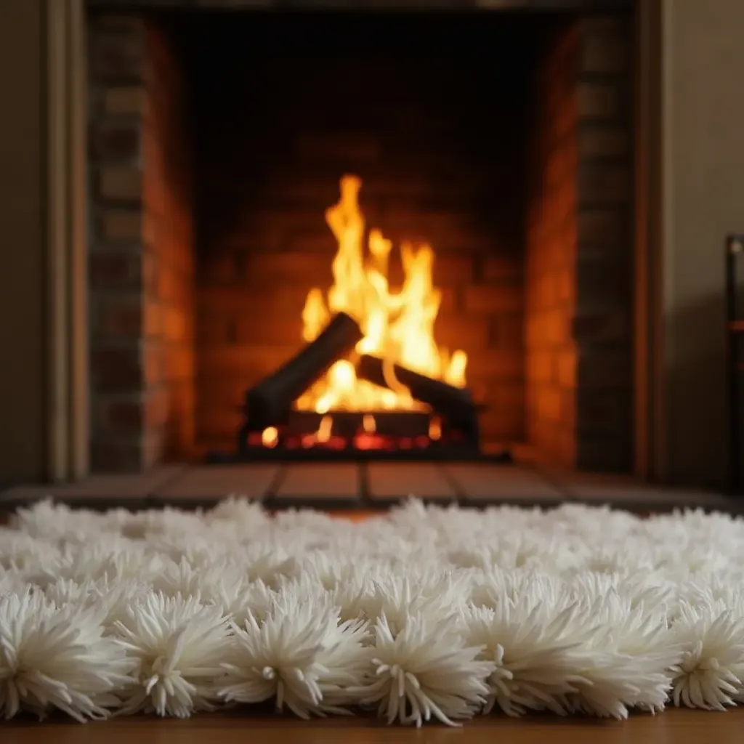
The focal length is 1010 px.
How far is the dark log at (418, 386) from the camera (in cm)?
308.6
